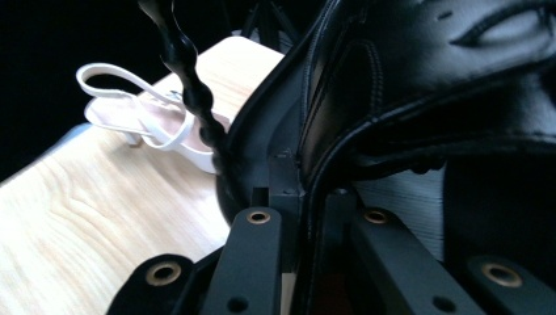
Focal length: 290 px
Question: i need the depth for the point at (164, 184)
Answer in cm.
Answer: Around 33.3 centimeters

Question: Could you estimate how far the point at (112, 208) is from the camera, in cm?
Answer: Around 32.0 centimeters

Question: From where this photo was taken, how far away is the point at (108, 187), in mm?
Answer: Around 338 millimeters

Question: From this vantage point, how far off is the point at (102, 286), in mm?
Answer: Around 270 millimeters

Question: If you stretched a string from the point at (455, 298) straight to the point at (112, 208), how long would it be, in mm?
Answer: Around 349 millimeters

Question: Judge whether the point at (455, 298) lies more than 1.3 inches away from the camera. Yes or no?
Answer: Yes

